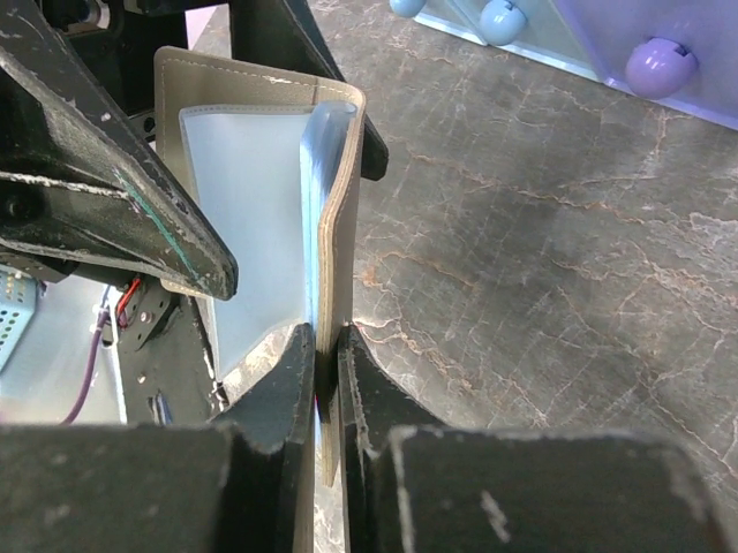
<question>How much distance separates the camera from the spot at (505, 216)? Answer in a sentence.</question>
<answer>In camera coordinates, the spot at (505, 216) has a depth of 23.1 cm.</answer>
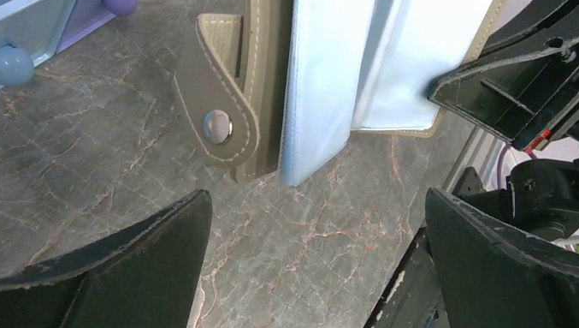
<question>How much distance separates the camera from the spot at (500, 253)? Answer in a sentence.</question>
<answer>In camera coordinates, the spot at (500, 253) has a depth of 8.3 cm.</answer>
